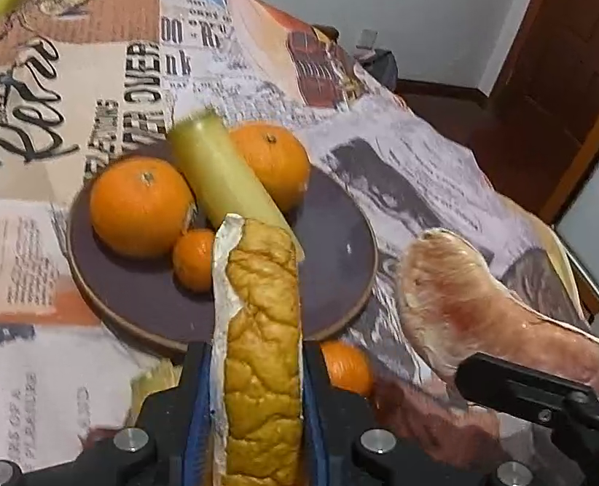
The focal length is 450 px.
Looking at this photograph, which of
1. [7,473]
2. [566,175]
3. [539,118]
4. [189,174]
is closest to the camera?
[7,473]

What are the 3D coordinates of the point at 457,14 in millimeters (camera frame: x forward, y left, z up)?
(1882, -786, 1096)

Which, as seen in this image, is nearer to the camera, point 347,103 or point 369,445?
point 369,445

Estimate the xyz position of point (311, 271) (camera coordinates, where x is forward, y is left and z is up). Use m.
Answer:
(0.284, -0.008, -0.018)

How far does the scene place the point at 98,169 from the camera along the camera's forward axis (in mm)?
281

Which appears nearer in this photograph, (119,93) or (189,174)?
(189,174)

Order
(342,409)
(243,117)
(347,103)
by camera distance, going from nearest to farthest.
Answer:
1. (342,409)
2. (243,117)
3. (347,103)

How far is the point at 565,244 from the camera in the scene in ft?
4.44

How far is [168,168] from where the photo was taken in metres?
0.25

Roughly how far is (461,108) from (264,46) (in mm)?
1930

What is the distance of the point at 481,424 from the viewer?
0.741 feet

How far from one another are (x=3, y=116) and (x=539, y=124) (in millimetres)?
2280

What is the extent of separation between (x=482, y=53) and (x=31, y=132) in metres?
2.37

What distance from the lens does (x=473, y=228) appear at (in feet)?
1.30

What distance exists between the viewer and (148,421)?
8.5cm

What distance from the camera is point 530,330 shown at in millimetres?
152

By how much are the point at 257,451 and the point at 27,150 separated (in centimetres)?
33.0

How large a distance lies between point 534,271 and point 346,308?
230mm

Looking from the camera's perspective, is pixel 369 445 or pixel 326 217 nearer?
pixel 369 445

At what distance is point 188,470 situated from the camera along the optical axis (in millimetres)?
75

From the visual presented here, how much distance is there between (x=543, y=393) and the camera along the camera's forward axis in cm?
13.1

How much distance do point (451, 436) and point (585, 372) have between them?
9.5cm

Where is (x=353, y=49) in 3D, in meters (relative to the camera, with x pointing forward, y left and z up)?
(1.817, -0.248, 0.837)
